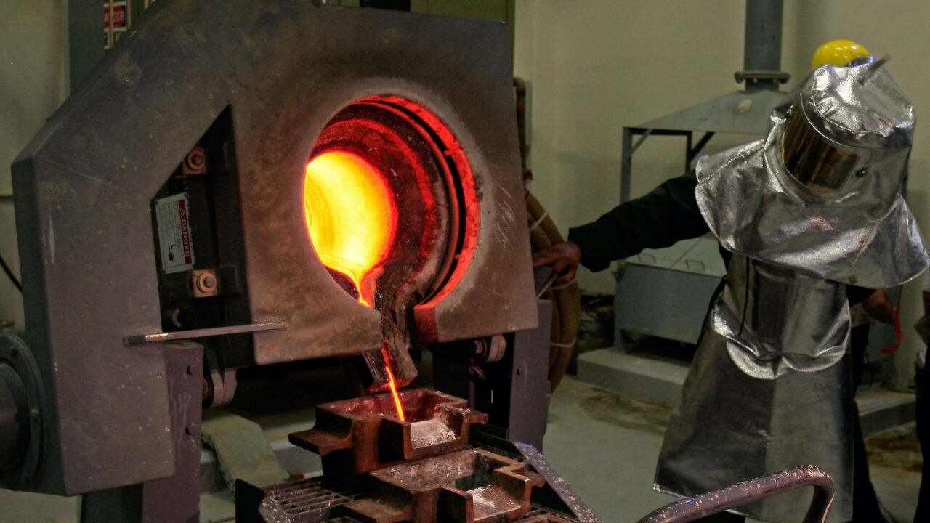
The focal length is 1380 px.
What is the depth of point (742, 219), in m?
3.981
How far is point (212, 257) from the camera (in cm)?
281.5
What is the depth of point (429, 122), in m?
3.019
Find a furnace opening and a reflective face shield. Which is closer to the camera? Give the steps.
Furnace opening: at (389, 203), depth ~ 314.2 cm
Reflective face shield: at (814, 156), depth ~ 381.6 cm
Comparison: 314.2 < 381.6
Closer: furnace opening
